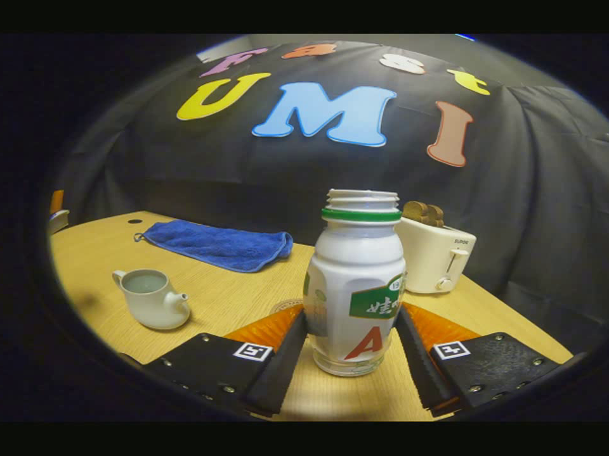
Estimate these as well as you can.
Before I do anything, I need to know how wide the bottle is. Answer in mm. Leave out the unit. 55
Along the viewing direction, how far away is the bottle, in mm? Leave out the unit. 98
